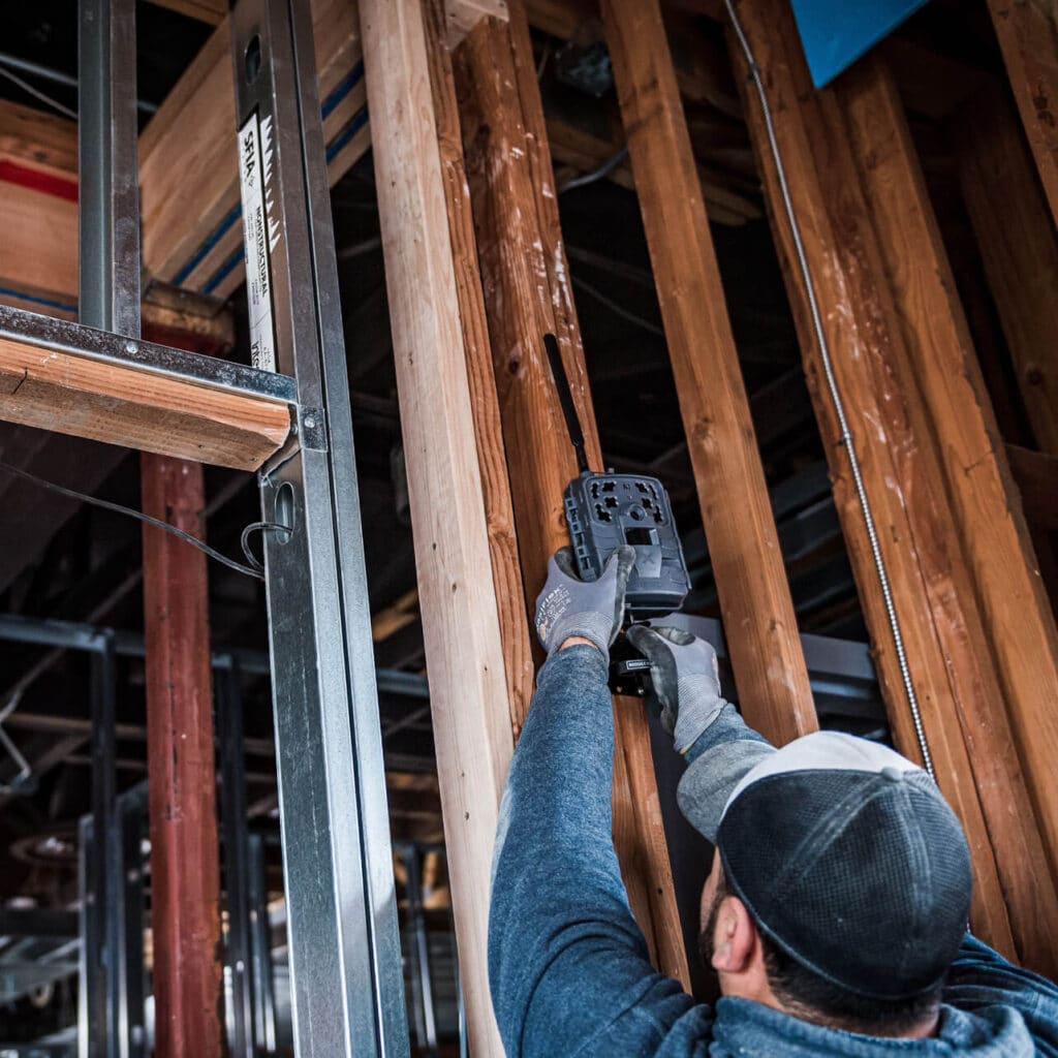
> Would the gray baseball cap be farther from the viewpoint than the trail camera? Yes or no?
No.
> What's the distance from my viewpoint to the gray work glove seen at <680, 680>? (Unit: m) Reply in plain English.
Looking through the camera, the gray work glove seen at <680, 680> is about 1.90 meters away.
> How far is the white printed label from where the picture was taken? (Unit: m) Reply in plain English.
The white printed label sits 1.99 meters from the camera.
